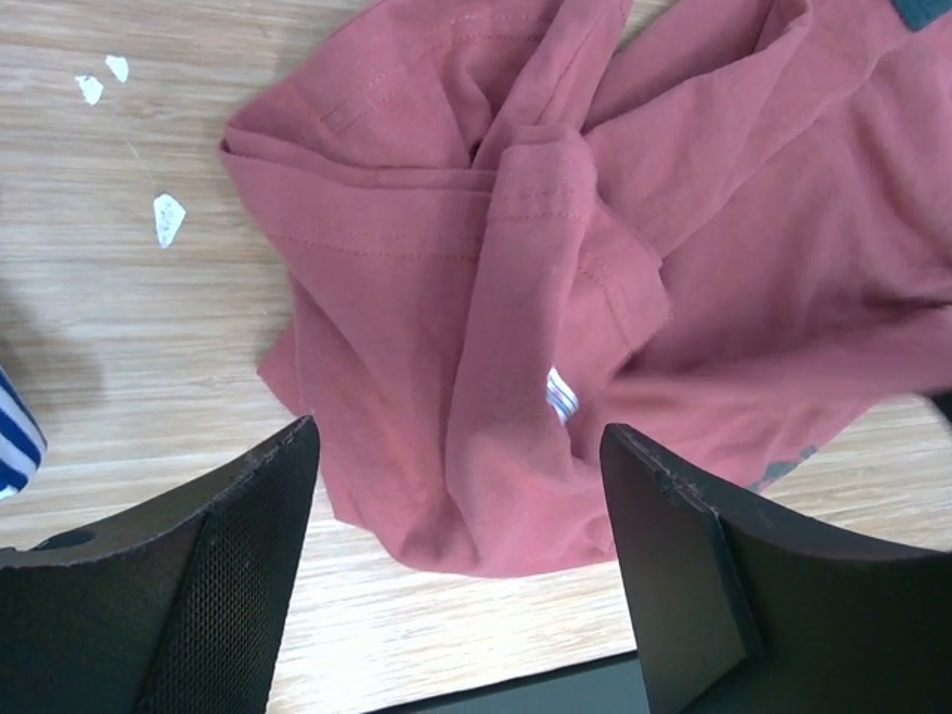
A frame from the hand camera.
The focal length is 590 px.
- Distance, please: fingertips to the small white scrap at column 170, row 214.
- ~12.2cm
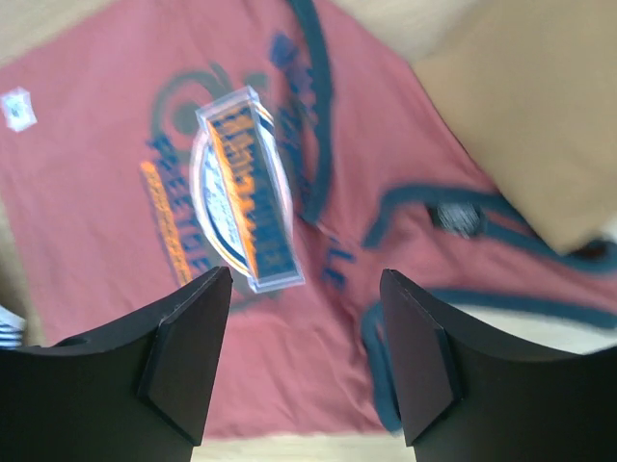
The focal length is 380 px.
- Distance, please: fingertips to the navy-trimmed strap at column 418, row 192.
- ~18.9cm
